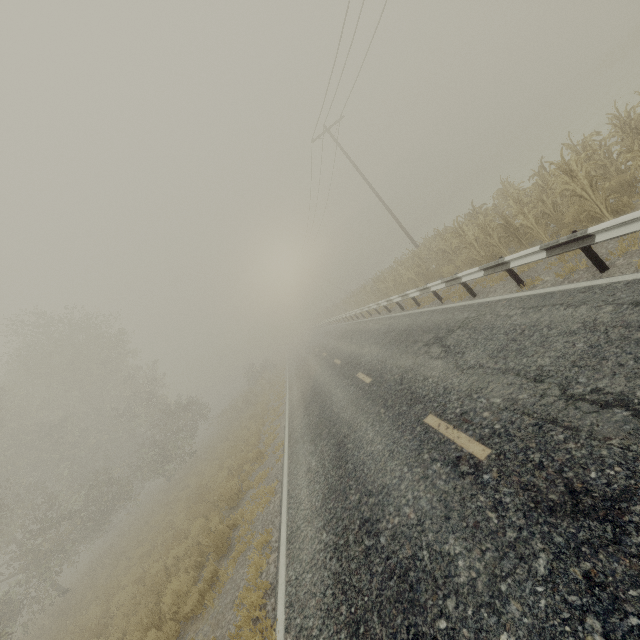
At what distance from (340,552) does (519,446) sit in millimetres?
2926

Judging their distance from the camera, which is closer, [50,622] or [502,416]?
[502,416]

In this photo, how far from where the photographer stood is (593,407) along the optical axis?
343cm

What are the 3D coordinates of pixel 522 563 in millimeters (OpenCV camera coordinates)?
(1728, 2078, 2730)

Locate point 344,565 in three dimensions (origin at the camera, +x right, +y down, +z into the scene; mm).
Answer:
(335, 3353, 4371)

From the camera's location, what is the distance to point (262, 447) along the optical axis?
583 inches

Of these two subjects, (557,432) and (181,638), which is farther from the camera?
(181,638)

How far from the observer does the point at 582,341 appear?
174 inches

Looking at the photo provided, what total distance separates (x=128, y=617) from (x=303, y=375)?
46.7 feet

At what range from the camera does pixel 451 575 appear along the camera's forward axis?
311cm

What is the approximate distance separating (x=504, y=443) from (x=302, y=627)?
348 centimetres

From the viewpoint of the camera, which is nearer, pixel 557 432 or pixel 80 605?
pixel 557 432

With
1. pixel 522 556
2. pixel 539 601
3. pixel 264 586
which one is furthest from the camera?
pixel 264 586

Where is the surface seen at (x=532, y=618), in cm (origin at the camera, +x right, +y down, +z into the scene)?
(159, 223, 239)

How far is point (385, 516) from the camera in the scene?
4488 mm

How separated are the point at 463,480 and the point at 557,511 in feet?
3.86

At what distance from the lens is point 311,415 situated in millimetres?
11938

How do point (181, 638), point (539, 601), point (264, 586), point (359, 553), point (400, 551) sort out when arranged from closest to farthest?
1. point (539, 601)
2. point (400, 551)
3. point (359, 553)
4. point (264, 586)
5. point (181, 638)

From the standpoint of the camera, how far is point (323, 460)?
305 inches

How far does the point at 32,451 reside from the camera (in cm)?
2206
